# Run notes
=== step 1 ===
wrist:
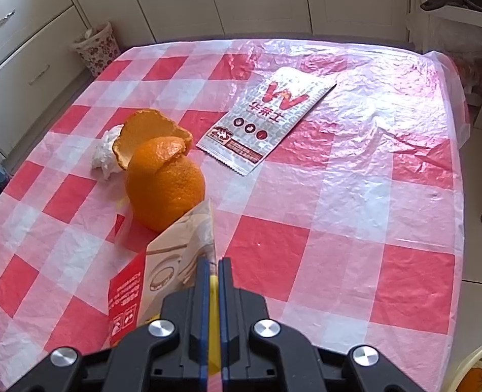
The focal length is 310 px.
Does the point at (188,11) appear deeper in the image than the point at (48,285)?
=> yes
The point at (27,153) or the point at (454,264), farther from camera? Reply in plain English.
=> Looks like the point at (27,153).
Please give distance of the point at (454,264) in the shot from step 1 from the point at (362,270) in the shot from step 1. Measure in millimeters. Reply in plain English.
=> approx 69 mm
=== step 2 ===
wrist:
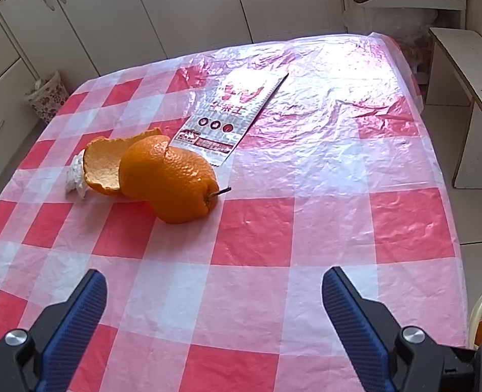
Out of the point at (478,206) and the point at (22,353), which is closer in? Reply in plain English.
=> Pretty sure it's the point at (22,353).
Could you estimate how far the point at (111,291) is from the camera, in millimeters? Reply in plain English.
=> That's 214 mm.
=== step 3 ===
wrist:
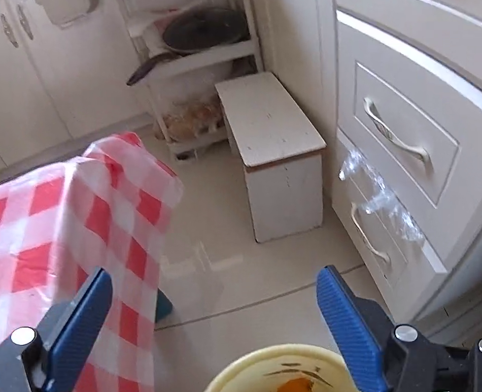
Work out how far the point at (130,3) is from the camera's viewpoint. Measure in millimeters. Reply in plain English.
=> Looks like 813 mm.
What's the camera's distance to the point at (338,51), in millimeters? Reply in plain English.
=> It's about 446 mm away.
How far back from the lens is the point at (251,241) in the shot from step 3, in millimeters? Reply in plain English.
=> Roughly 781 mm from the viewpoint.
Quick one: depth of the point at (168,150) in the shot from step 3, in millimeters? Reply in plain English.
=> It's about 1072 mm away.
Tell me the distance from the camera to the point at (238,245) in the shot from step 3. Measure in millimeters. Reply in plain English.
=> About 776 mm.
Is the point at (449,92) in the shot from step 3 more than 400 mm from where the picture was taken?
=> no
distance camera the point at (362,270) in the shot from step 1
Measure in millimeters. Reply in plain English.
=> Maybe 195 mm.
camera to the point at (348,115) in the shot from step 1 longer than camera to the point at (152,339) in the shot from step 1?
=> yes
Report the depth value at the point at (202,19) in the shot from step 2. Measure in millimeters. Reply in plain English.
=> Roughly 1048 mm.
